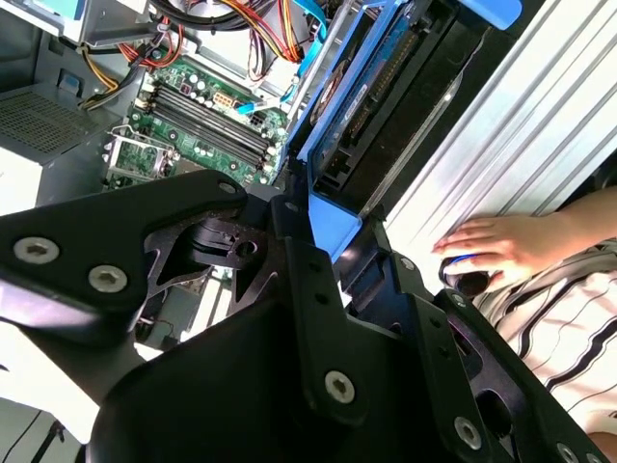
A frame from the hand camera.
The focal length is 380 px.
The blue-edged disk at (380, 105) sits 135 millimeters from the camera.
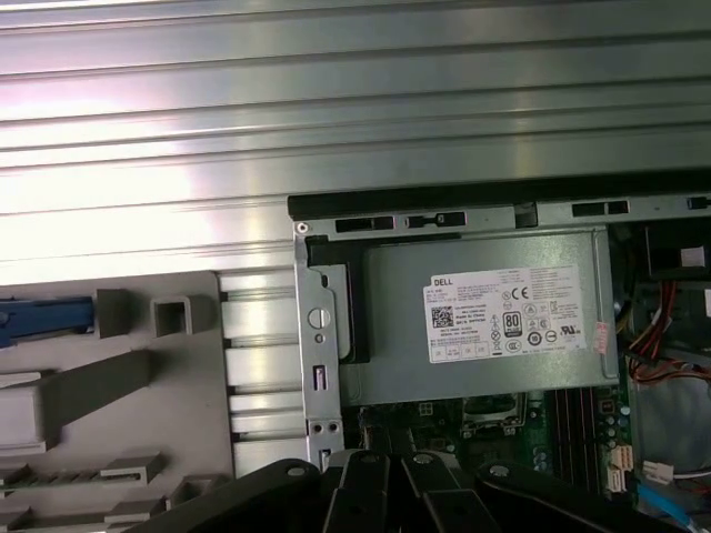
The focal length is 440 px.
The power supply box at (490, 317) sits 213 millimeters from the camera.
